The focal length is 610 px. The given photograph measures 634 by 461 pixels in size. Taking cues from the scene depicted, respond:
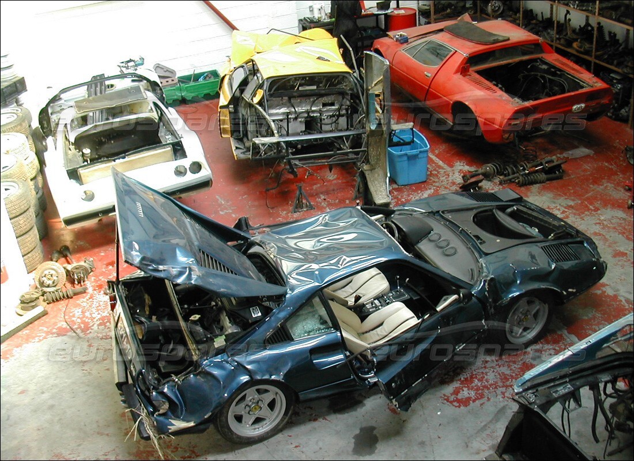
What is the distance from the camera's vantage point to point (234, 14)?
9.30 m

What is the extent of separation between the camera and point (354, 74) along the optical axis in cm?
691

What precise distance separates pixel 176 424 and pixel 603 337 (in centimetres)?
256

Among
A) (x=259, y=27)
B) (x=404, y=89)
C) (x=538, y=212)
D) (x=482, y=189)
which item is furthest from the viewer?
(x=259, y=27)

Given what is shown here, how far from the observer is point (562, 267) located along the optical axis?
445cm

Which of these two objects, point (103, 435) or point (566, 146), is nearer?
point (103, 435)

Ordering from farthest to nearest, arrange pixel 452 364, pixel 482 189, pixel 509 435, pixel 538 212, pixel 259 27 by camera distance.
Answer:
1. pixel 259 27
2. pixel 482 189
3. pixel 538 212
4. pixel 452 364
5. pixel 509 435

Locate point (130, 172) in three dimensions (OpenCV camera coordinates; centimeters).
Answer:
(-186, -58, 608)

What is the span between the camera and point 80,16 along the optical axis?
26.8 ft

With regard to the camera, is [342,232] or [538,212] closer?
[342,232]

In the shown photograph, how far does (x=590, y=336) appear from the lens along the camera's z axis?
3.64 meters

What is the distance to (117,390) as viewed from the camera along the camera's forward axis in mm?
4406

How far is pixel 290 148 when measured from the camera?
22.6 feet

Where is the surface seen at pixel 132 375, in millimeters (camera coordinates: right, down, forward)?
(-1083, 852, 3578)

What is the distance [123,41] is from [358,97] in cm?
376

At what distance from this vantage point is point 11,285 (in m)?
3.76

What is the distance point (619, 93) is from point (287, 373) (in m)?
6.30

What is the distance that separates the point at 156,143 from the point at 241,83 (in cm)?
127

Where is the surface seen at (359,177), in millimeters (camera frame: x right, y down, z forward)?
(459, -563, 6500)

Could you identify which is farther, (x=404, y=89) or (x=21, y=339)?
(x=404, y=89)

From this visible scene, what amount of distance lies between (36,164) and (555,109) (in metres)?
5.60

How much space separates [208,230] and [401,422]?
1888mm

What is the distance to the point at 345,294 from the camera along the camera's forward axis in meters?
4.34
